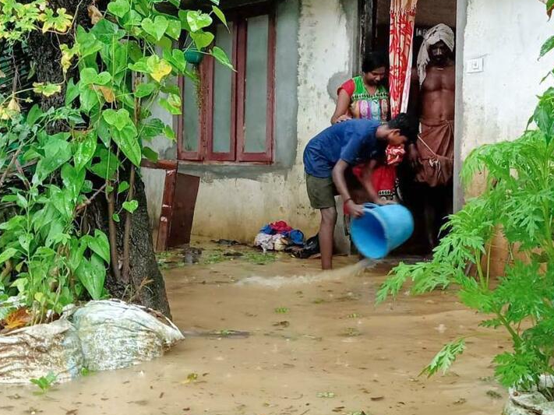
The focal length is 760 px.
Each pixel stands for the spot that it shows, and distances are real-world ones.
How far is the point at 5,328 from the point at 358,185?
154 inches

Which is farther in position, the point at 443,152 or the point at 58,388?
the point at 443,152

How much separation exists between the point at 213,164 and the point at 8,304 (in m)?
5.77

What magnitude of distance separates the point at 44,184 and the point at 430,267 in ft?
7.14

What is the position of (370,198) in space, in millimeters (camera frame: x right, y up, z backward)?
(777, 71, -6333)

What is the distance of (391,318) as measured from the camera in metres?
4.52

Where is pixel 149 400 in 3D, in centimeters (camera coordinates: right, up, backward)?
(-50, -76, -297)

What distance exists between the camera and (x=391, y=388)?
3113mm

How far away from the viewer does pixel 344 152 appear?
240 inches

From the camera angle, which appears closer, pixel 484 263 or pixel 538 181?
pixel 538 181

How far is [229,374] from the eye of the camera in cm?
330

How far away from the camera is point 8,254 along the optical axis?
3.34m

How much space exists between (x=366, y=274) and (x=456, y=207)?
37.0 inches

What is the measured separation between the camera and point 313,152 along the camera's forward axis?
652 cm

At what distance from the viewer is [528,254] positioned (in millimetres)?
2153

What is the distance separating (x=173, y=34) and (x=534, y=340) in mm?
2073

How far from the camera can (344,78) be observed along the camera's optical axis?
7.50 m

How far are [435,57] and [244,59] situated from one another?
7.39ft

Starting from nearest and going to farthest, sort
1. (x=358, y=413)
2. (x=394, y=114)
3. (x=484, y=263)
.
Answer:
1. (x=358, y=413)
2. (x=484, y=263)
3. (x=394, y=114)

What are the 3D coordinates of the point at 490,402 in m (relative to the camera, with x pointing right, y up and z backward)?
(0.83, -0.75, -2.94)

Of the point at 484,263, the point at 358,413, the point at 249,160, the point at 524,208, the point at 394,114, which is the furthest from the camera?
the point at 249,160

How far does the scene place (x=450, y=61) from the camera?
752 centimetres

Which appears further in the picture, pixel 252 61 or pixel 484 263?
pixel 252 61
